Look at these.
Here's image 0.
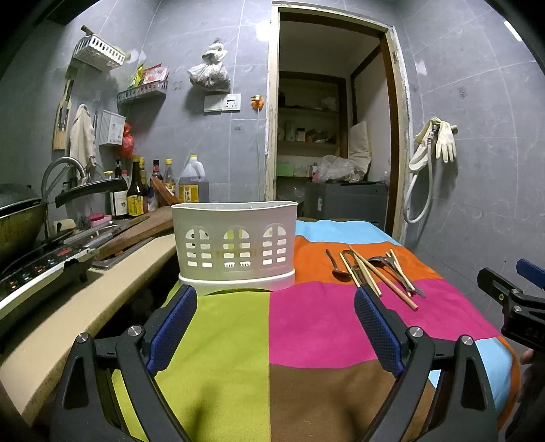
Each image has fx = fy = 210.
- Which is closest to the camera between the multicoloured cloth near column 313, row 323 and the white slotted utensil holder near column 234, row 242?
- The multicoloured cloth.
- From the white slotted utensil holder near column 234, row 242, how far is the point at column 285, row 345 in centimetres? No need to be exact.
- Around 15 centimeters.
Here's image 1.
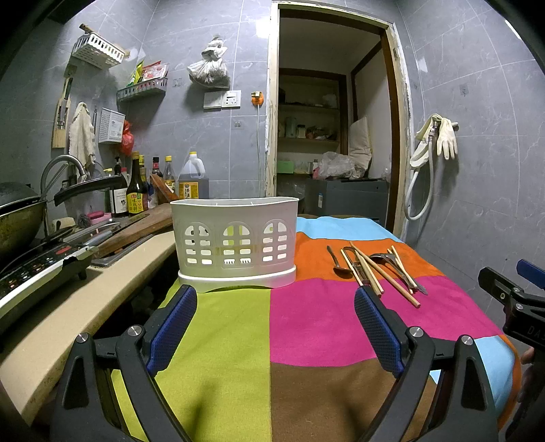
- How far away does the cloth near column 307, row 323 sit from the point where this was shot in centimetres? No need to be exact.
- Around 22 centimeters.
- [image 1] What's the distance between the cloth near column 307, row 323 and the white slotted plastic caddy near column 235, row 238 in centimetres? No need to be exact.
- Around 14 centimeters.
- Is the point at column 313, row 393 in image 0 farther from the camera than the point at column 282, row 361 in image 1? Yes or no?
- No.
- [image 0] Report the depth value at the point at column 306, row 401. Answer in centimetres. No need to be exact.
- Around 13 centimeters.
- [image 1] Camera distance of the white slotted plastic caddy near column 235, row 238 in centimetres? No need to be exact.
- Around 27 centimeters.
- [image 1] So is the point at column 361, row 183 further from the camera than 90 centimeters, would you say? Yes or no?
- Yes.
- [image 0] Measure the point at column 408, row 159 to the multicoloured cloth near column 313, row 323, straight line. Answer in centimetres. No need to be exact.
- Around 105 centimeters.
